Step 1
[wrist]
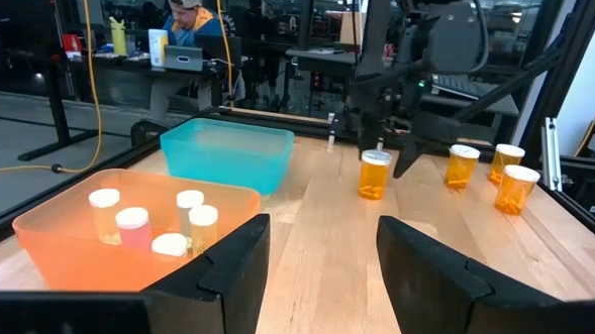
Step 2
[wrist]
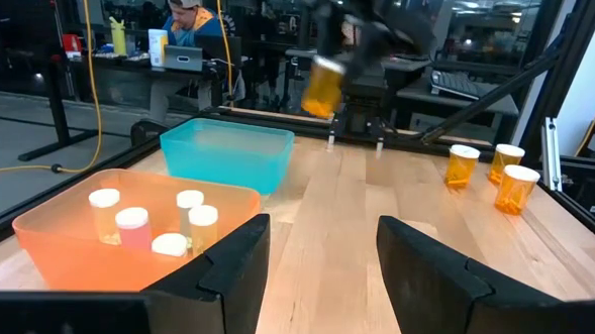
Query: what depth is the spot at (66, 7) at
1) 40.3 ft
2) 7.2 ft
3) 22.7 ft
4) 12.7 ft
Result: 2)
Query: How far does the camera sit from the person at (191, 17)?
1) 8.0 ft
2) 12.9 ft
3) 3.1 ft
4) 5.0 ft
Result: 1)
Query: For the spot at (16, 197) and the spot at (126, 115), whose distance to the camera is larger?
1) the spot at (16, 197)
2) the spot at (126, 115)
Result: 2)
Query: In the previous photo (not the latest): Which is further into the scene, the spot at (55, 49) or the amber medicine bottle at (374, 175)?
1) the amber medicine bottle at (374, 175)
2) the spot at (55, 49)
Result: 2)
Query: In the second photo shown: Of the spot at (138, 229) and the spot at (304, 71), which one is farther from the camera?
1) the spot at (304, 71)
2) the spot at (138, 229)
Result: 1)
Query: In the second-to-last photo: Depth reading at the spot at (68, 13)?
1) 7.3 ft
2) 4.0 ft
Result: 1)
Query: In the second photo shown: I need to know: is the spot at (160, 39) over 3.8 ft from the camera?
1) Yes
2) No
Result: 1)
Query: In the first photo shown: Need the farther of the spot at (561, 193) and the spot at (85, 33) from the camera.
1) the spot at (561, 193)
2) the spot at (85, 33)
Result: 2)
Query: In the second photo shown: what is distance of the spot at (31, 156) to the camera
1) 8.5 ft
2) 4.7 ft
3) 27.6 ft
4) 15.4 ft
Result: 1)
